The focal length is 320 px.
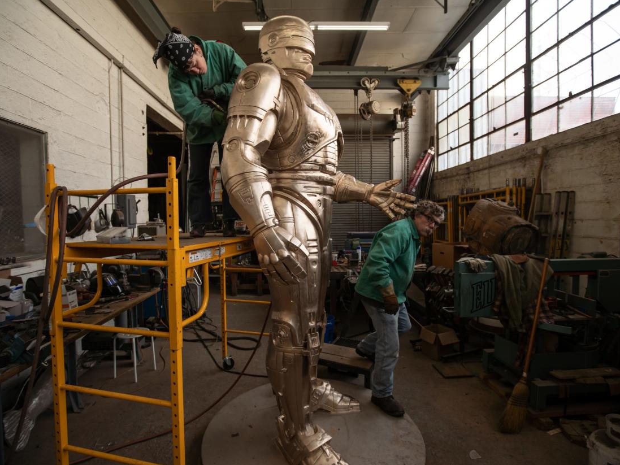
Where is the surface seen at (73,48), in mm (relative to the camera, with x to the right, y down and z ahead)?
(-2380, -1849, 3192)

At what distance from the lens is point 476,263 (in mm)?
2480

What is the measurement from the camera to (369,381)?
109 inches

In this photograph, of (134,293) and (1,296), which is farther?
(134,293)

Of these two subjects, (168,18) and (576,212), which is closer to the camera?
(576,212)

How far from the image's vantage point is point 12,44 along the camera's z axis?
97.6 inches

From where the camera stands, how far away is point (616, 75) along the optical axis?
3.62 metres

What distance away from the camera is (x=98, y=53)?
363 cm

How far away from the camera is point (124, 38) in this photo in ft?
13.7

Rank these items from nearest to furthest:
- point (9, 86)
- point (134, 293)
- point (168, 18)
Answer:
point (9, 86) < point (134, 293) < point (168, 18)

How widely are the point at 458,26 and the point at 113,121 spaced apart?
592cm

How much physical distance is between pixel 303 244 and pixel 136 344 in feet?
8.74

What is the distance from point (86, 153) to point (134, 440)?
288 centimetres

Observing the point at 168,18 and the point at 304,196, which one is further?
the point at 168,18

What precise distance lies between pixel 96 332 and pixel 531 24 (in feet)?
23.6

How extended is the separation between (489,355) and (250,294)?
427 cm

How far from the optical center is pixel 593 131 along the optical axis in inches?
147

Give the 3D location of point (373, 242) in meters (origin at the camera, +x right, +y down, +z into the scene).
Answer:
(0.49, 0.07, 2.51)

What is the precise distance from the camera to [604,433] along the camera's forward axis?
1909mm

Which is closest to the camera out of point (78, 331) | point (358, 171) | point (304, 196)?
point (304, 196)

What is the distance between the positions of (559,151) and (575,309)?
8.65ft

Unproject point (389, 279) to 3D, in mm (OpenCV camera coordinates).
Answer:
(546, 325, 2244)

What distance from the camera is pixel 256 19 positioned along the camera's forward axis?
18.3 ft
